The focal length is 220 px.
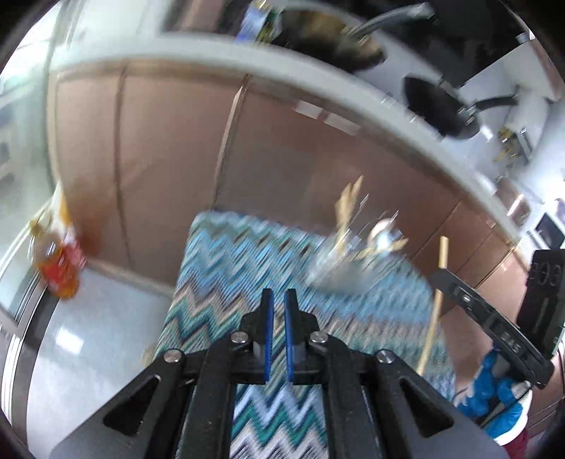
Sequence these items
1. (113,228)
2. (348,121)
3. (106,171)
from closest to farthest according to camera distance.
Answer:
(348,121)
(106,171)
(113,228)

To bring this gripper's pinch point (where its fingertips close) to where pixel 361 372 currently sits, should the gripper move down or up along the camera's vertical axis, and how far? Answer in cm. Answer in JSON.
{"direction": "down", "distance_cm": 1.7}

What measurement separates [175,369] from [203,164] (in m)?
0.39

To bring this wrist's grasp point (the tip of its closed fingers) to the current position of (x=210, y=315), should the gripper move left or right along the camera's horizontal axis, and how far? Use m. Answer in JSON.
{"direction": "left", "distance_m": 0.097}

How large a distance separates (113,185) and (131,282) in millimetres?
439

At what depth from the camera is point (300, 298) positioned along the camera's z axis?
36.2 centimetres

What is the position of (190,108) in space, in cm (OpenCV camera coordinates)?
(-15.7, -22.8, 31.1)

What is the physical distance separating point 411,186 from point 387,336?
31.8 centimetres

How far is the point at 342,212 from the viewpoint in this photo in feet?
1.03

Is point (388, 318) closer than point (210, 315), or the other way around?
point (210, 315)

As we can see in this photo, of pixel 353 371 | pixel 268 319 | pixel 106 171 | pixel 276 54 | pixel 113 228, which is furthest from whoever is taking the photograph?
pixel 113 228

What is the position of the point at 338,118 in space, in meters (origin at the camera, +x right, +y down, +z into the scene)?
(0.101, -0.206, 0.323)

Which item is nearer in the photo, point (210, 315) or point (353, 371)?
point (353, 371)

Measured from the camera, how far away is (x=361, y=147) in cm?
35.6

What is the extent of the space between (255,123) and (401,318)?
0.49 m

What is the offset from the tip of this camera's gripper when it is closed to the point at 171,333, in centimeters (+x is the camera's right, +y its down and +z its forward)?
(-14.2, 9.0, 11.0)

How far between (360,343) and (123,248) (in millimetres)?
691

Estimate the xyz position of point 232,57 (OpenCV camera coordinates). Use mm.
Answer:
(-75, -286, 248)

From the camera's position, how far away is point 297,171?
0.40m

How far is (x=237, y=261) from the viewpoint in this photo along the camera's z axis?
37.2cm

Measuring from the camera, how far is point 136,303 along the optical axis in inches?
25.66

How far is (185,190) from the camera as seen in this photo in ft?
1.40

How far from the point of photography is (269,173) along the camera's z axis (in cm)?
40.3

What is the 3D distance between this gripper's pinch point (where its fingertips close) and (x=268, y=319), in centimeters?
3.2

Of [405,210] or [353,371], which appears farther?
[405,210]

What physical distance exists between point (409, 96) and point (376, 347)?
2.340ft

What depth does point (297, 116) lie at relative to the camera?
0.33 m
